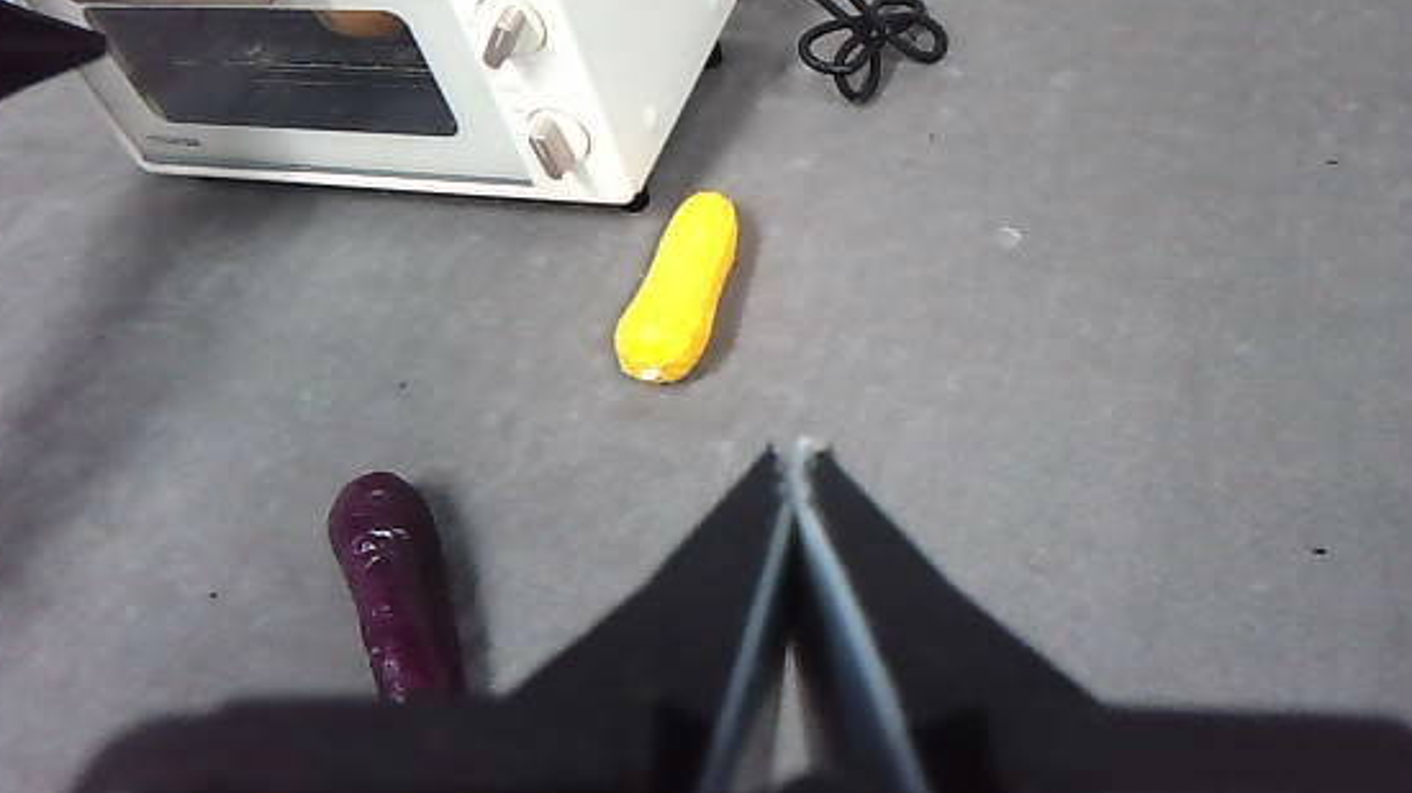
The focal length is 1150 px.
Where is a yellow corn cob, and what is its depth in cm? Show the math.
Pixel: (666, 327)
Edge pixels: (647, 270), (718, 305)
Size in the image = √((718 − 647)² + (305 − 270)²) = 79 px
Actual size ≈ 4.3 cm
Distance from the camera = focal length × actual size / size in the image = 1150 × 4.3 / 79 = 62.6 cm
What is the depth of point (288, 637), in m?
0.538
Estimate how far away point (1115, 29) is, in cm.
76.0
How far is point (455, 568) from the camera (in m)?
0.551
